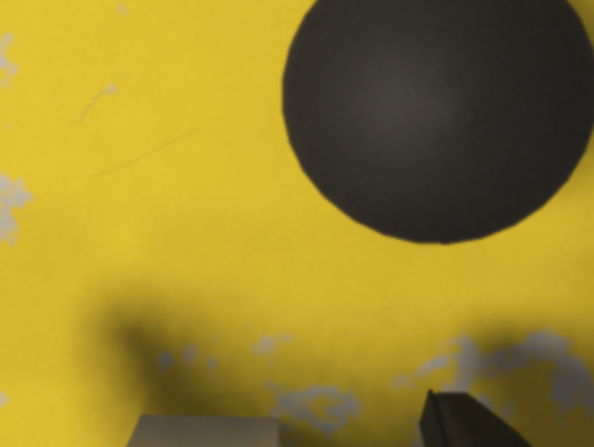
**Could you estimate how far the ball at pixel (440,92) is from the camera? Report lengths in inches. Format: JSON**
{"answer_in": 3.5}

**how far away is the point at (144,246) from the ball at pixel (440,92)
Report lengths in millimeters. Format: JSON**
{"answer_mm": 97}

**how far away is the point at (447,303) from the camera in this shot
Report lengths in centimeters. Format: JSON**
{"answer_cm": 16.1}

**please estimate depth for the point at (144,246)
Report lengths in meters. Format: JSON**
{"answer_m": 0.160}

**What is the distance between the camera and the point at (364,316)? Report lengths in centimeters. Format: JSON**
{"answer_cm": 16.4}

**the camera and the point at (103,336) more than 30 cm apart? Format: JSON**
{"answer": false}

